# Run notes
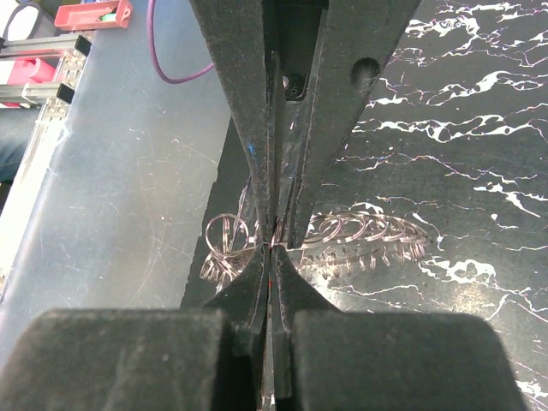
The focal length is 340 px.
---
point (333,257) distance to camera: 399 millimetres
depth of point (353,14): 81 millimetres
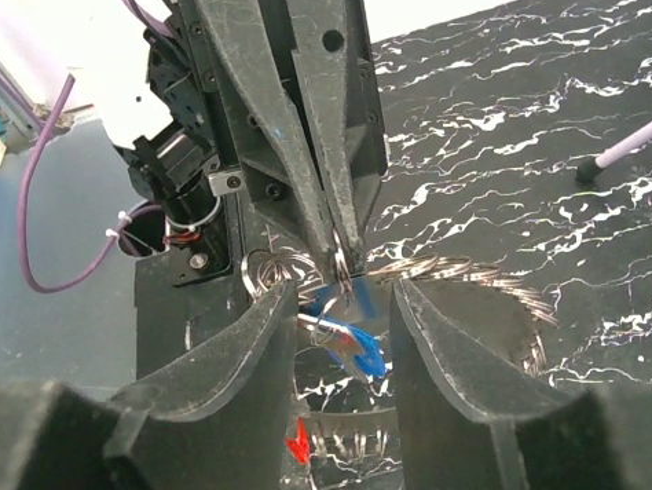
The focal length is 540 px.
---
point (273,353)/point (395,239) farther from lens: point (395,239)
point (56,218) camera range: 710 millimetres
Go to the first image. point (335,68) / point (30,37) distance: 2270 millimetres
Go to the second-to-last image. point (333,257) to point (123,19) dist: 607 millimetres
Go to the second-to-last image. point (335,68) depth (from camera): 92 millimetres
